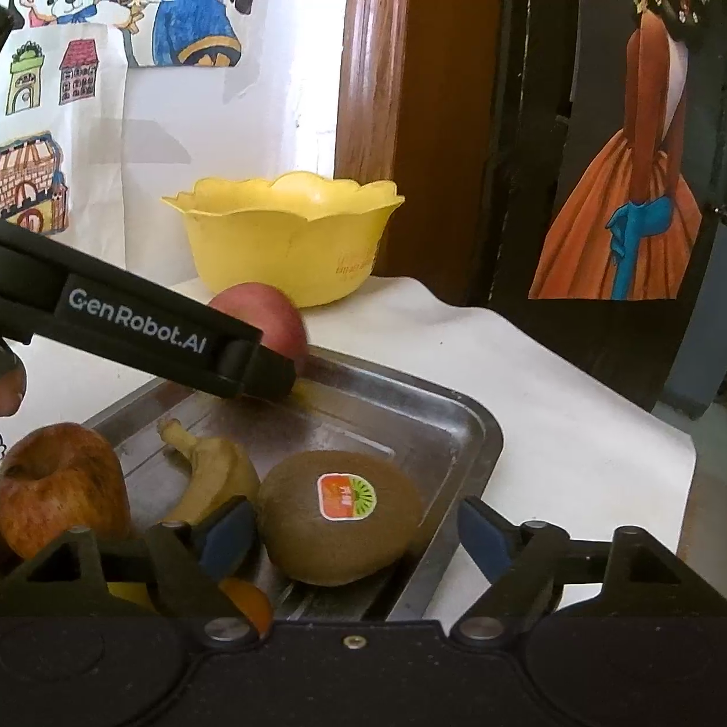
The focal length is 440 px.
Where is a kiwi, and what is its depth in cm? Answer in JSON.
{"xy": [319, 551], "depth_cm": 14.3}
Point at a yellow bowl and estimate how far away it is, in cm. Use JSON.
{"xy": [303, 233], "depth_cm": 29.7}
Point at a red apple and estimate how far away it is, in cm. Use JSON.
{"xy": [58, 480], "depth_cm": 13.1}
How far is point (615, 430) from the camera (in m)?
0.268
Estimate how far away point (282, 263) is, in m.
0.317
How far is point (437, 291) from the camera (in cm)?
58.9
